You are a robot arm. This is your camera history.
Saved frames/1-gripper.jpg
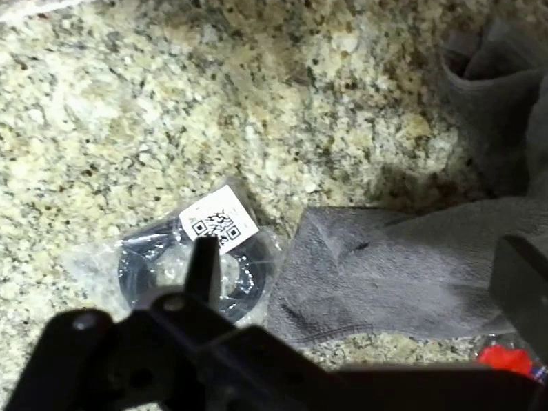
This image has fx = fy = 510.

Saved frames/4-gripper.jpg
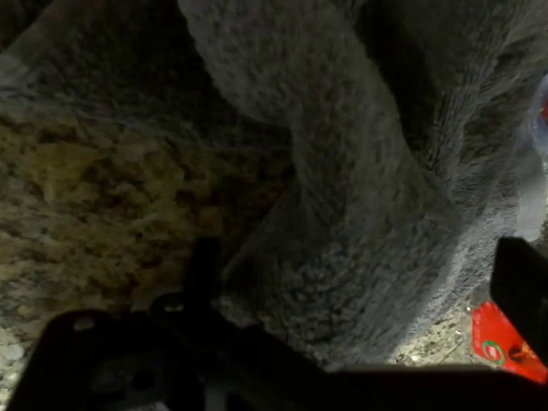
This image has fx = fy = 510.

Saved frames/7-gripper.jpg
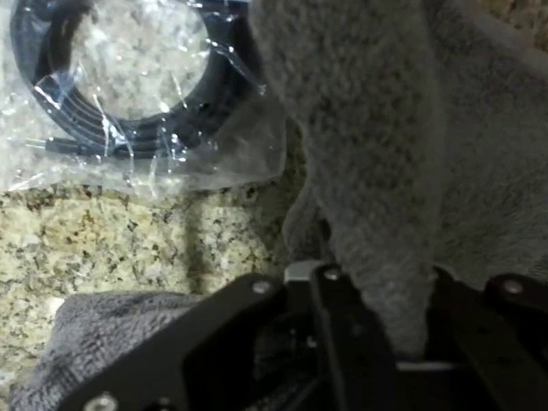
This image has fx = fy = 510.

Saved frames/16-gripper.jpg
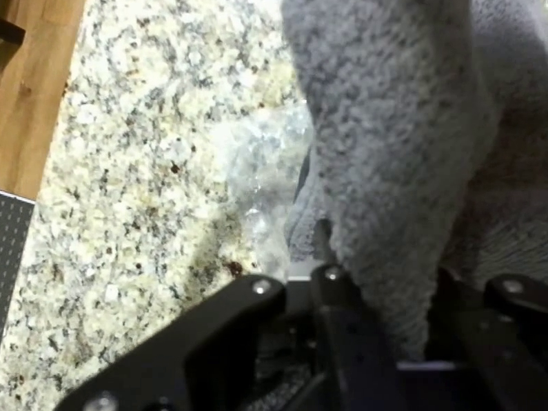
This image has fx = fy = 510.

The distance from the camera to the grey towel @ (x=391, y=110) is 109 millimeters.
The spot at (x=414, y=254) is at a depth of 118 millimeters.
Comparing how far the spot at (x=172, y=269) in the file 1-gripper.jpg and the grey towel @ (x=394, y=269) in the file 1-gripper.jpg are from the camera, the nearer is the grey towel @ (x=394, y=269) in the file 1-gripper.jpg.
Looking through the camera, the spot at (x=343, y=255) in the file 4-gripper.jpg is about 139 millimeters away.
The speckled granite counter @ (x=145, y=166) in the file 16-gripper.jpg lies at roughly 295 millimeters from the camera.
